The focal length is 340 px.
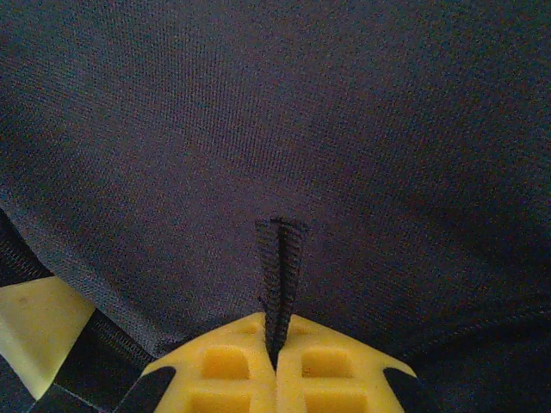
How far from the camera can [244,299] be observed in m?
0.112

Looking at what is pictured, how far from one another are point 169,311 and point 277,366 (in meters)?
0.061

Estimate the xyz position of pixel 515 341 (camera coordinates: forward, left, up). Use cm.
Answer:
(10.1, -7.1, -4.2)

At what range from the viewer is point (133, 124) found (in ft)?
0.370

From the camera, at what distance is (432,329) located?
103 mm

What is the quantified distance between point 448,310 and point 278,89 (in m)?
0.085

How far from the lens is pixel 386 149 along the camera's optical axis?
0.099m

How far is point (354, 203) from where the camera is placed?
103 mm

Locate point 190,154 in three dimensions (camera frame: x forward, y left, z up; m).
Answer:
(0.106, 0.028, 0.016)

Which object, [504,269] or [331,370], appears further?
[504,269]

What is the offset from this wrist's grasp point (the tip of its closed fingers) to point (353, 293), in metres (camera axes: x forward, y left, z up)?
(0.014, -0.023, 0.006)

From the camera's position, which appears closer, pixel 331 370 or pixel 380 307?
pixel 331 370

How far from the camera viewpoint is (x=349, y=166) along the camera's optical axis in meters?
0.101

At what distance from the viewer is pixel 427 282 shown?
0.104m

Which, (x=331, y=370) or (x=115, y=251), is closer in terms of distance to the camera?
(x=331, y=370)

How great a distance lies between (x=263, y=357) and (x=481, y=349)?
0.075 meters

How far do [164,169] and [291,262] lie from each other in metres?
0.062

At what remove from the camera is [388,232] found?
0.104 meters

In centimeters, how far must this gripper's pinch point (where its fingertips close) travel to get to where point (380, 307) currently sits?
3.4

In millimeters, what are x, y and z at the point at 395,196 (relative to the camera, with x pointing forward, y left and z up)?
(102, -35, 2)

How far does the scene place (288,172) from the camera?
104mm

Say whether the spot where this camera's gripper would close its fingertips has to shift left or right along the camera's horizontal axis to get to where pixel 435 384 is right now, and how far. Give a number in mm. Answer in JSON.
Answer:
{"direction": "right", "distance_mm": 47}

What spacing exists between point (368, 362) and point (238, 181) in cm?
6.4

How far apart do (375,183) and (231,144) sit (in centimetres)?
4.5

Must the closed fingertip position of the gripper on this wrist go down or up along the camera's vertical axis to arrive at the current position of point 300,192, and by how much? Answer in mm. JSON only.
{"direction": "up", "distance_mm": 39}
